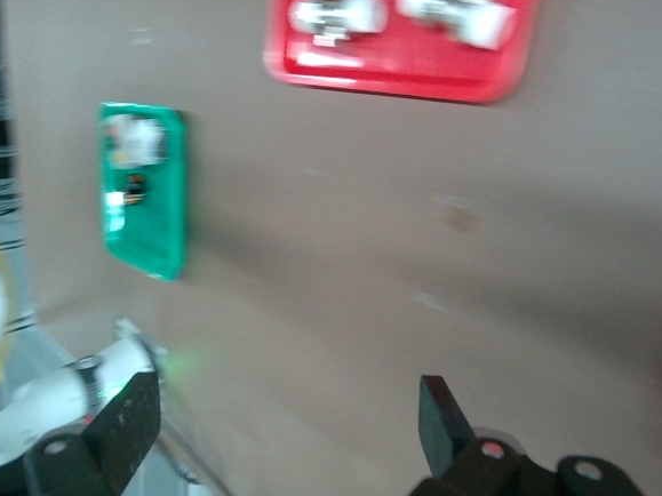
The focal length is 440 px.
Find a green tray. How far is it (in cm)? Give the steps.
Location: (170, 193)
Edges: (142, 104), (142, 270)
Span in the image = 270 − 104 = 166 px
Real span ≈ 33.6 cm
Distance from the camera = focal length × real span ÷ span in the image = 440 × 33.6 ÷ 166 = 89.1 cm
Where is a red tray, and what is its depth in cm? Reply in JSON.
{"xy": [396, 63], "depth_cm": 53.4}
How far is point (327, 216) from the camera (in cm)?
64.2
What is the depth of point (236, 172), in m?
0.747
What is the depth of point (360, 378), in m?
0.652
